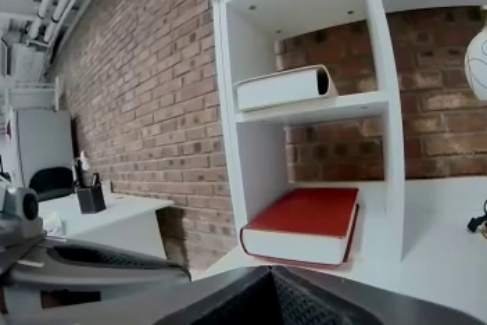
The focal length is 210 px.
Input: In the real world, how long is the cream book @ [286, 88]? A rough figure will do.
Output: About 16 cm
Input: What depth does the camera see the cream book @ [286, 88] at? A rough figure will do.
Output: About 31 cm
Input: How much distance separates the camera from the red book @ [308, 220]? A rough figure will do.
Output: About 34 cm
